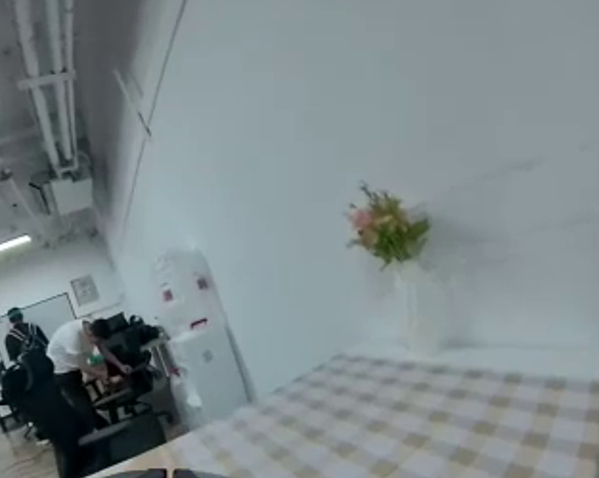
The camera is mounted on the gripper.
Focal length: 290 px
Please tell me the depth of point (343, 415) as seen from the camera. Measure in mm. Its depth is about 467 millimeters.
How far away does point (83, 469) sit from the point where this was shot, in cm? The depth is 77.5 centimeters.
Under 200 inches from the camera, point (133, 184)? Yes.
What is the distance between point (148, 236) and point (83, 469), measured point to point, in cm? Estimated: 201.5 centimeters.
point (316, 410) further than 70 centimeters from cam No.
